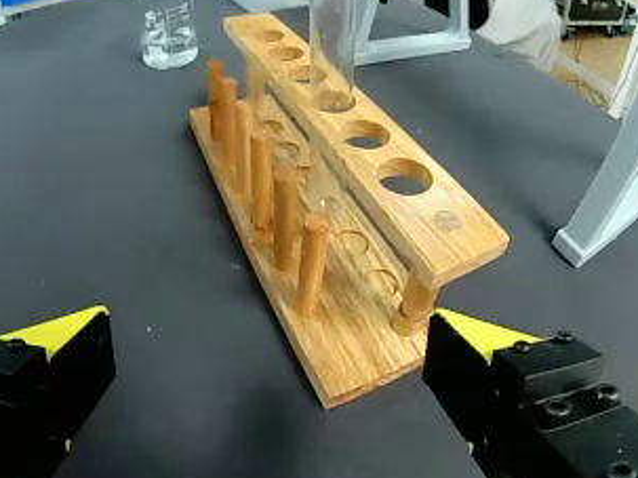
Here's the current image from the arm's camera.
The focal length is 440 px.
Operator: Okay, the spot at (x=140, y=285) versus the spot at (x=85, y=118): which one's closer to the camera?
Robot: the spot at (x=140, y=285)
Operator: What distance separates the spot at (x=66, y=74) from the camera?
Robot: 38.8 cm
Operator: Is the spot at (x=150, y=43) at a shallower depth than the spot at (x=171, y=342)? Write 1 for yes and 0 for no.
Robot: 0
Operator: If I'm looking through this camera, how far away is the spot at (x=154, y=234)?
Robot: 25.2 cm
